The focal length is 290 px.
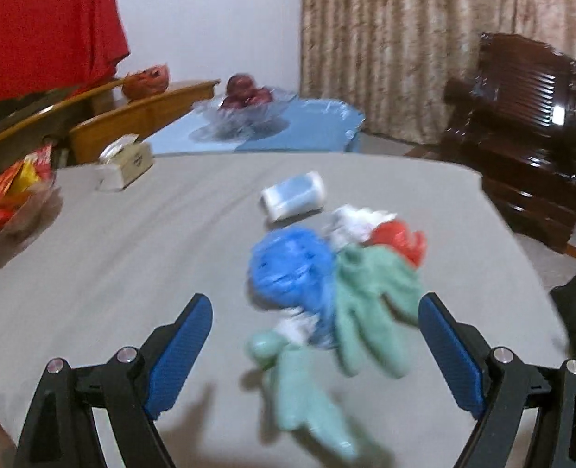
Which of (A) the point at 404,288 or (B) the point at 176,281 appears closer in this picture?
(A) the point at 404,288

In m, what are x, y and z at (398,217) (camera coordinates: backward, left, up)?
(-0.361, -0.147, 0.022)

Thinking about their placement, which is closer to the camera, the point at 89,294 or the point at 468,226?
the point at 89,294

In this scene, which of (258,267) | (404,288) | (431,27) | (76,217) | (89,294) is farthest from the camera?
(431,27)

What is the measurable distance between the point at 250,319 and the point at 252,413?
0.290 feet

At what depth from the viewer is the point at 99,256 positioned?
1.081 ft

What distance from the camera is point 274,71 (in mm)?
2115

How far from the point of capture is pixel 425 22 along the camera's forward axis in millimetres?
1470

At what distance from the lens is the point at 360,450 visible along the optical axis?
0.485 feet

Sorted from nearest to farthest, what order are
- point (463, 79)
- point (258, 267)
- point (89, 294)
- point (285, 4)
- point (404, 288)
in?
point (404, 288)
point (258, 267)
point (89, 294)
point (463, 79)
point (285, 4)

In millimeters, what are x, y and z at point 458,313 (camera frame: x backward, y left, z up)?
(-229, -159, -77)

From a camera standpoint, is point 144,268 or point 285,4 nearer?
point 144,268

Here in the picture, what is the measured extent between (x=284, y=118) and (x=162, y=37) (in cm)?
122.7

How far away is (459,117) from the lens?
1.103 m

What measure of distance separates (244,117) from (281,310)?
0.486 meters

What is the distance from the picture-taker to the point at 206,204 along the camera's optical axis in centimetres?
41.7

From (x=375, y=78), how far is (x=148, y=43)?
169.5 centimetres

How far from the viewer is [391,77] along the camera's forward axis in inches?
74.00

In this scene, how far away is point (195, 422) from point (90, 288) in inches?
8.49

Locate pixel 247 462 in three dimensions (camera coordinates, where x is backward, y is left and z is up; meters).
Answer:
(-0.146, 0.032, -0.154)

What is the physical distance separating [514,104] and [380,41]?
3.748 ft

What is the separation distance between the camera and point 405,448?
142 millimetres

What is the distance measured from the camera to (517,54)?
1046 mm
